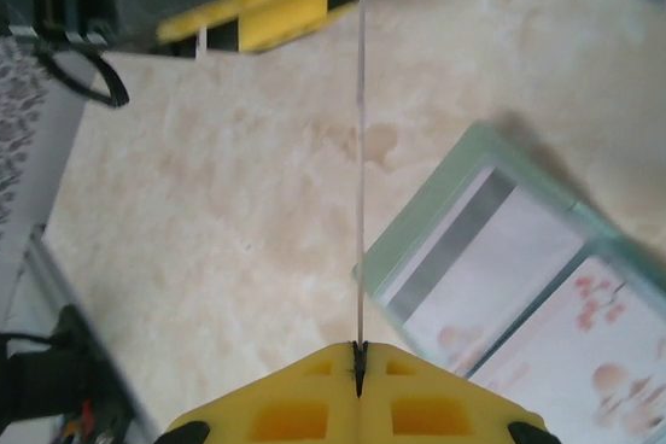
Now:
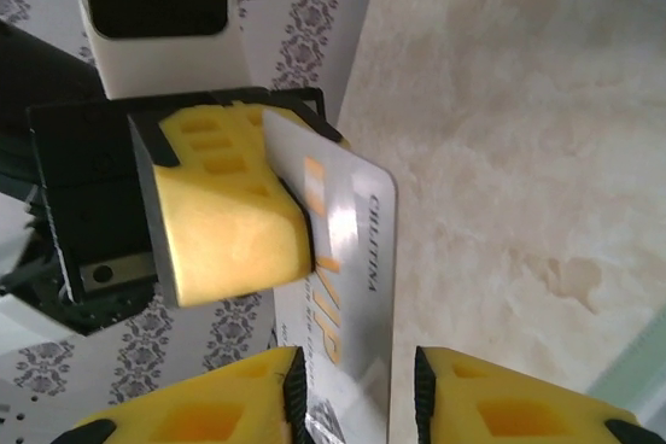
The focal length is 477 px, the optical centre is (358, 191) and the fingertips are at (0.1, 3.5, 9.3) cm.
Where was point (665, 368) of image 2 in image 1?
[447, 203]
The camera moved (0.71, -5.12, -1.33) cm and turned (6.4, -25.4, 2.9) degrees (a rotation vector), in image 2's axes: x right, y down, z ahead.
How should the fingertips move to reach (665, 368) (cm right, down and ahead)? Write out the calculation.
Match in image 1: (447, 203)
Lens distortion: small
Without the rotation = (447, 203) rotated by (-6.4, 25.4, -2.9) degrees = (709, 254)
Disparity in y = 254 - 368 = -114 px
Pixels from centre = 254 - 191 = 63 px
Depth = (focal length * move down - pixels from centre * move ahead) / disparity = (477 * (-5.12) - 63 * (-1.33)) / (-114) = (-2442.24 - (-83.79)) / (-114) = -2358.45 / (-114) = 20.7 cm
Right of the camera ≈ 13.5 cm
Down from the camera ≈ 7.8 cm
Offset = (right, down, depth) - fingertips = (13.5, 7.8, 20.7) - (0.1, 3.5, 9.3) = (13.4, 4.3, 11.4) cm
Between the fingers? no
